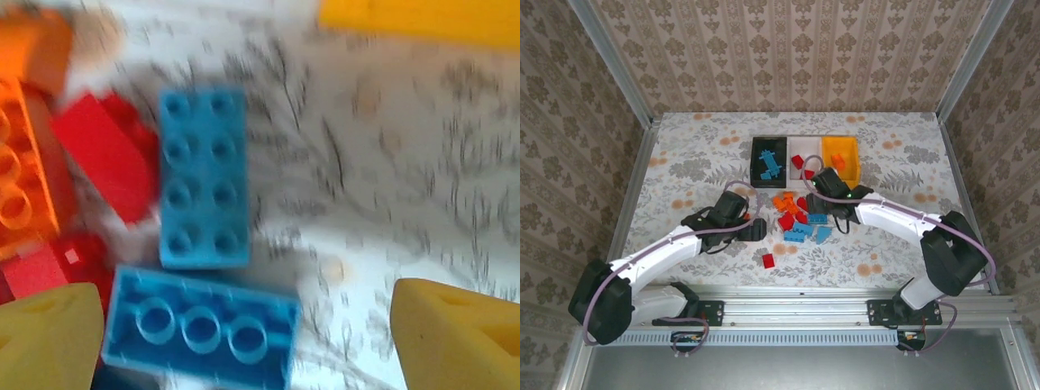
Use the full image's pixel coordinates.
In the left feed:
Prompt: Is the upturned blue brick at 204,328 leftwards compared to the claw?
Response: yep

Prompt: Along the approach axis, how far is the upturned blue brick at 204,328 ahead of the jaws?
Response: ~1.5 in

